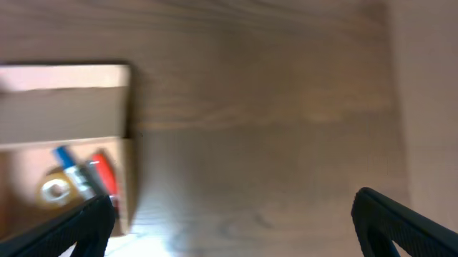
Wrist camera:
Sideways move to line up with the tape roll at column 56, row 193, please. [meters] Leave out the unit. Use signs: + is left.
+0.285
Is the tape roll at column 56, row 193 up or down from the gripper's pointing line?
down
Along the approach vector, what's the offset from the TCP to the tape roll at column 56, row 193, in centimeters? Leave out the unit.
22.8
